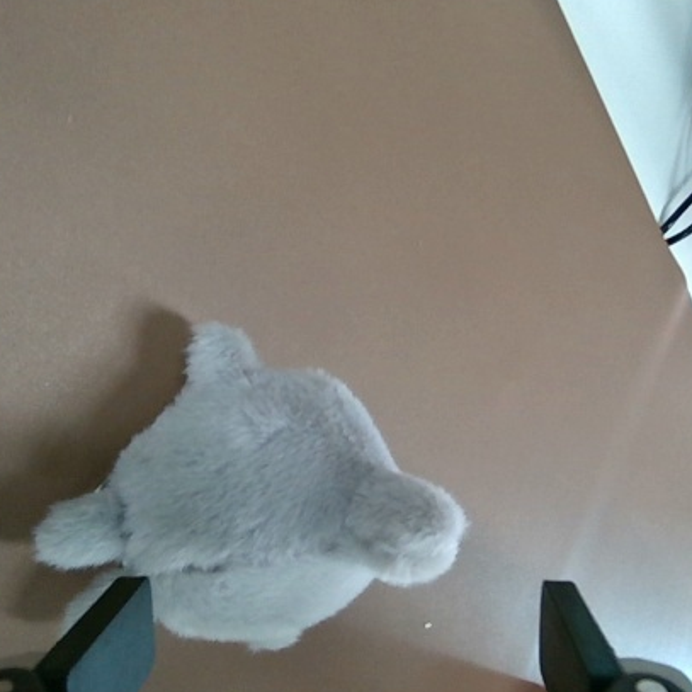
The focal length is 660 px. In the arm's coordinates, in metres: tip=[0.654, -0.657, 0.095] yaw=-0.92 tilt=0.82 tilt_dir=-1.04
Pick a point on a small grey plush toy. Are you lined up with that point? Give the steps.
Small grey plush toy: pixel (264, 502)
Where the gripper would land if lowered vertically: (252, 568)
Gap right in the image: about 0.006 m
Gap up in the image: about 0.018 m
Image right, in the arm's axes = (cos(yaw), sin(yaw)) = (cos(-0.92), sin(-0.92)) = (0.606, -0.796)
Image up, in the arm's axes = (-sin(yaw), cos(yaw)) = (0.796, 0.606)
Move = gap right * image right + gap up * image up = 0.006 * (0.606, -0.796) + 0.018 * (0.796, 0.606) = (0.018, 0.006) m
New position = tip + move = (0.654, -0.657) + (0.018, 0.006) = (0.672, -0.651) m
Length of the move = sqrt(0.018^2 + 0.006^2) = 0.019 m
Lined up (within 0.02 m)? 0.019 < 0.02, so yes
